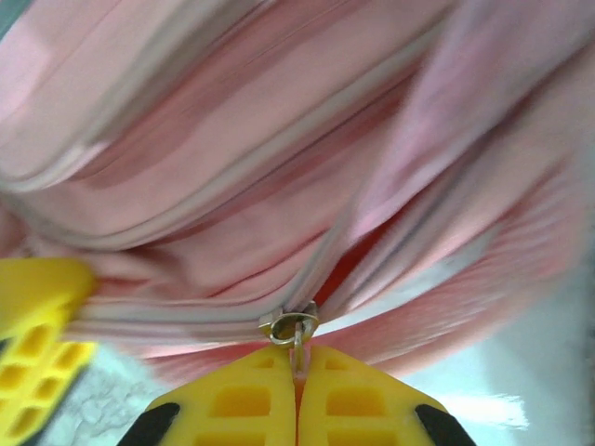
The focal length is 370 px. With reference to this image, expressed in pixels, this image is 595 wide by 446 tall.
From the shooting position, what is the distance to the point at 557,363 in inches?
6.13

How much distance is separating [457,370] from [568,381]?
0.043 metres

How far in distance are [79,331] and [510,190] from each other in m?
0.185

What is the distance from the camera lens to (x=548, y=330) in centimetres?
15.6

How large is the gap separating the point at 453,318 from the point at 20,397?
17.3cm

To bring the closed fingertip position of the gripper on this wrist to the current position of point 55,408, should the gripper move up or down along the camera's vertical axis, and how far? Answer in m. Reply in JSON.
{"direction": "down", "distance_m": 0.033}

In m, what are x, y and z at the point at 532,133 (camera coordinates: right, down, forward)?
(0.104, -0.041, 0.160)

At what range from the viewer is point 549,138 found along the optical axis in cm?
16.0

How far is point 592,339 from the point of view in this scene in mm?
151

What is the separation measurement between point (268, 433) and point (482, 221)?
0.142 m

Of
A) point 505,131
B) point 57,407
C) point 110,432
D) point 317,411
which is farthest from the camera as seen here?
point 110,432

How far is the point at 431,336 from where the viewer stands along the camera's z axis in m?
0.175

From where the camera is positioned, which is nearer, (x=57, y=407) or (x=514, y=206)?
(x=57, y=407)

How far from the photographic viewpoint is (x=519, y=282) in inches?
6.54

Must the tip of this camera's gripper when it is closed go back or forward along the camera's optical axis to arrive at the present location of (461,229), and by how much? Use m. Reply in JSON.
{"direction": "forward", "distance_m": 0.069}

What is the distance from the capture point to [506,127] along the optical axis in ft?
0.527

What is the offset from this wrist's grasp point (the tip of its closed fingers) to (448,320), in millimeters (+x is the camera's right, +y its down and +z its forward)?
(72, 9, 81)

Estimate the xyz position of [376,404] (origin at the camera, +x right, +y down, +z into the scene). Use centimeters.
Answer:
(1.5, 3.4, 6.9)

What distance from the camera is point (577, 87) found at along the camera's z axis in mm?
154

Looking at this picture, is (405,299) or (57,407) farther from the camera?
(405,299)

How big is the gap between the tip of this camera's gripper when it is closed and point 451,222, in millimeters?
102

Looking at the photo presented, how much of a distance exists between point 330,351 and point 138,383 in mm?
196

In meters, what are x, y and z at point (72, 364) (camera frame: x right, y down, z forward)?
(-0.084, 0.052, 0.135)

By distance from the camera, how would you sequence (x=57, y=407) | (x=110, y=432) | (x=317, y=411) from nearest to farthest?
(x=317, y=411)
(x=57, y=407)
(x=110, y=432)

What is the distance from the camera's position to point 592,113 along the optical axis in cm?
15.4

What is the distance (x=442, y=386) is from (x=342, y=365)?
0.118 meters
